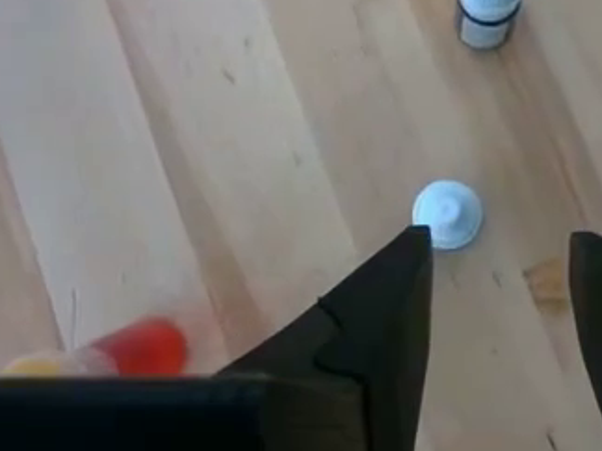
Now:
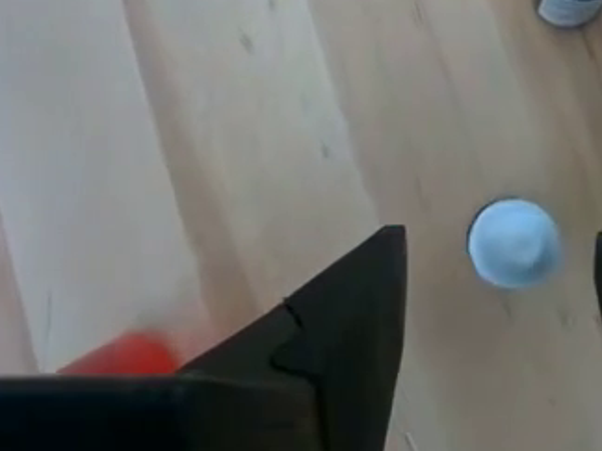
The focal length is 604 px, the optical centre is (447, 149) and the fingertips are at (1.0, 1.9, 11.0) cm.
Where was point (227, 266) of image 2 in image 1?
[222, 259]
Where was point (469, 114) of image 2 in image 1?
[412, 122]
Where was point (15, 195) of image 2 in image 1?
[41, 212]
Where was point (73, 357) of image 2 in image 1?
[96, 340]
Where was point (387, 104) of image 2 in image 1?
[346, 118]
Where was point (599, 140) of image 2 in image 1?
[516, 136]
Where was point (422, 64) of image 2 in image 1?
[373, 84]
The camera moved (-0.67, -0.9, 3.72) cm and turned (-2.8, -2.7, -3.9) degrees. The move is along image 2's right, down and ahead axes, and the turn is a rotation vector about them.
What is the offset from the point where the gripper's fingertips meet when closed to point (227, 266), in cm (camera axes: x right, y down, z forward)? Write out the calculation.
In image 1: (222, 259)
Lens distortion: small
With the camera's turn undone = (222, 259) rotated by (2.8, 2.7, 3.9) degrees = (250, 213)
Disparity in y = 213 - 266 = -53 px
Pixels from centre = 213 - 149 = 64 px
Depth = (focal length * move down - pixels from centre * move ahead) / disparity = (604 * (-0.9) - 64 * 3.72) / (-53) = (-543.6 - 238.08) / (-53) = -781.68 / (-53) = 14.7 cm
Right of the camera = (x - centre x) * depth / focal length = (227 - 447) * 14.7 / 604 = -5.4 cm
Down from the camera = (y - centre y) * depth / focal length = (266 - 149) * 14.7 / 604 = 2.8 cm
Offset = (right, down, depth) - fingertips = (-5.4, 2.8, 14.7) - (1.0, 1.9, 11.0) = (-6.4, 0.9, 3.7) cm
Is that point where the fingertips would close? no
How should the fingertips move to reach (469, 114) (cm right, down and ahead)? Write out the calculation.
In image 1: (412, 122)
Lens distortion: small
With the camera's turn undone = (412, 122) rotated by (2.8, 2.7, 3.9) degrees = (443, 91)
Disparity in x = 443 - 469 = -26 px
Pixels from centre = 443 - 447 = -4 px
Depth = (focal length * move right - pixels from centre * move ahead) / disparity = (604 * (-0.67) - (-4) * 3.72) / (-26) = (-404.68 - (-14.88)) / (-26) = -389.8 / (-26) = 15.0 cm
Right of the camera = (x - centre x) * depth / focal length = (469 - 447) * 15.0 / 604 = 0.5 cm
Down from the camera = (y - centre y) * depth / focal length = (114 - 149) * 15.0 / 604 = -0.9 cm
Offset = (right, down, depth) - fingertips = (0.5, -0.9, 15.0) - (1.0, 1.9, 11.0) = (-0.5, -2.8, 4.0) cm
Is that point where the fingertips would close? no
